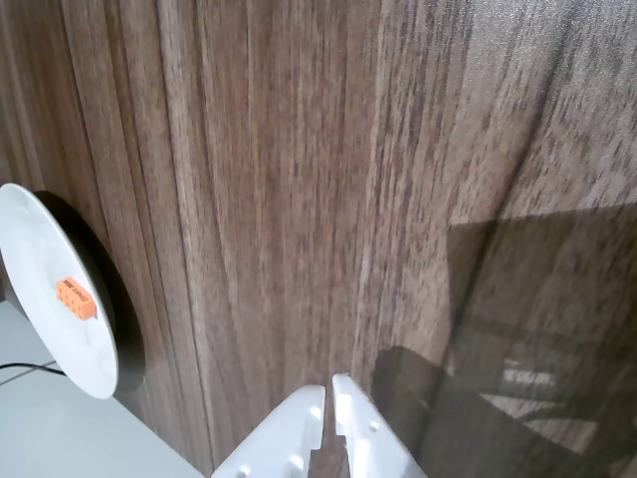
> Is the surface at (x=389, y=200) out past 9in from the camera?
no
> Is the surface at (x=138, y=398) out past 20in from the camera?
no
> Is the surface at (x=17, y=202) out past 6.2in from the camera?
yes
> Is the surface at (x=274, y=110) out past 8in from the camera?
no
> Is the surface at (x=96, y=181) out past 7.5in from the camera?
yes
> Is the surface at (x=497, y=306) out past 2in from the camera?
yes
